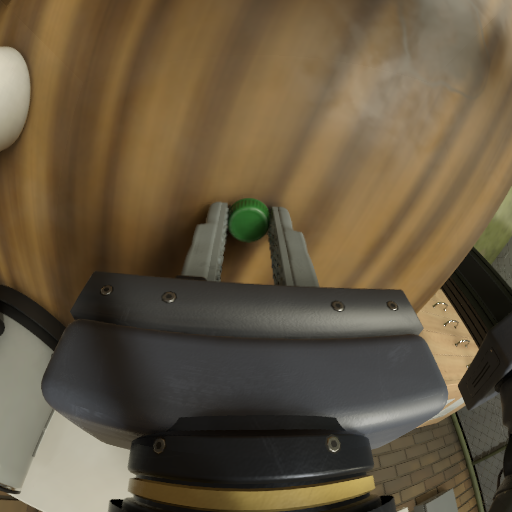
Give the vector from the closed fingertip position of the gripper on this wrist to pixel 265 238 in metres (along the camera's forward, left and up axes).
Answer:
(0.013, -0.011, -0.012)

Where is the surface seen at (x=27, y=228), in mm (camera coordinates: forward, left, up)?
(160, 200, 24)

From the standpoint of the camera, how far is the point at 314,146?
138 mm

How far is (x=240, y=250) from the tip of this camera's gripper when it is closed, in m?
0.03

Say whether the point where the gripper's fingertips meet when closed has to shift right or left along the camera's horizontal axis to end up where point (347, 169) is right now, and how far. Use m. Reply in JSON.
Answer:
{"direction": "right", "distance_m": 0.062}

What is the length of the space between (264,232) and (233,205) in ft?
0.08

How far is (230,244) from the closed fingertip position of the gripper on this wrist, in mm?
26

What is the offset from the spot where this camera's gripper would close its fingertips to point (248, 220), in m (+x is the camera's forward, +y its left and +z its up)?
(-0.010, 0.000, -0.003)

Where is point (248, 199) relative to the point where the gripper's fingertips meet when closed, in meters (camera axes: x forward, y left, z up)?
(-0.009, 0.000, 0.010)

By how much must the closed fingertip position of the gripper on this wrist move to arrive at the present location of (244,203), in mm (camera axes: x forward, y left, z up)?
(-12, 2, 7)

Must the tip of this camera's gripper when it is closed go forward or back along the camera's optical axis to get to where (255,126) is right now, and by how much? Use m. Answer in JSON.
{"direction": "back", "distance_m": 0.031}

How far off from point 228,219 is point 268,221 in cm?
2.4

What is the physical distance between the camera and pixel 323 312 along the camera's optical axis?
0.236 feet

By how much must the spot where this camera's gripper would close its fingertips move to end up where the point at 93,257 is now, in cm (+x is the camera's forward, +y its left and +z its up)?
(1.9, 12.8, -2.5)

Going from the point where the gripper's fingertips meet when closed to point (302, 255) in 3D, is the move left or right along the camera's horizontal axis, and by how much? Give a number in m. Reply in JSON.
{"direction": "right", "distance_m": 0.026}

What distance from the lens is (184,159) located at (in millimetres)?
141

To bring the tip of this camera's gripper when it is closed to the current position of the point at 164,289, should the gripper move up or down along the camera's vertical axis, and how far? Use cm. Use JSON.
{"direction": "down", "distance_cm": 3.4}

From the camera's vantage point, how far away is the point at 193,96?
11.9cm

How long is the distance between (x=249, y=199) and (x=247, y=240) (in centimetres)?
2.6

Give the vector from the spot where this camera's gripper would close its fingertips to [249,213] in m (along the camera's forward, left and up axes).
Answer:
(-0.012, -0.001, 0.001)
